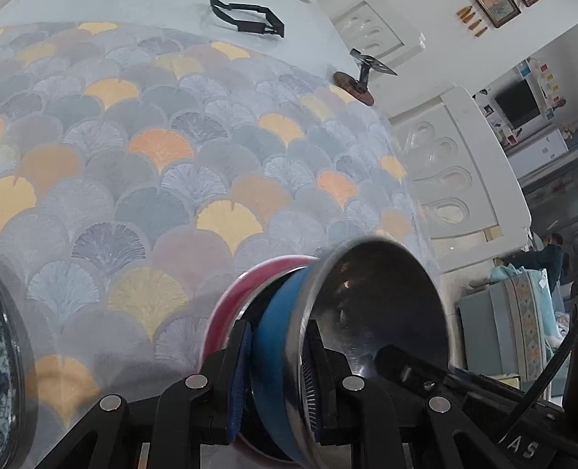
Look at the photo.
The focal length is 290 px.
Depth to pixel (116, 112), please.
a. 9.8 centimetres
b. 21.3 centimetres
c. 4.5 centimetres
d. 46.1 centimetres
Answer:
b. 21.3 centimetres
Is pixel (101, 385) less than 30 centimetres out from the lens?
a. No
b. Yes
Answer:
b. Yes
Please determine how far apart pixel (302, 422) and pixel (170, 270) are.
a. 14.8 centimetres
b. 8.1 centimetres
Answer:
a. 14.8 centimetres
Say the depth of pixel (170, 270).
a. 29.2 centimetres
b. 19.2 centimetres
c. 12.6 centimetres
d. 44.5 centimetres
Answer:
b. 19.2 centimetres
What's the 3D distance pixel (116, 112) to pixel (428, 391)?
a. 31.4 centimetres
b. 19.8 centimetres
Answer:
a. 31.4 centimetres
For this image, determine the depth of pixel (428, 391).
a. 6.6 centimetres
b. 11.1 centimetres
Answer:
b. 11.1 centimetres
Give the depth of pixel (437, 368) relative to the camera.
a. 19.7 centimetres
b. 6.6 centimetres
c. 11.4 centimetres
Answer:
c. 11.4 centimetres
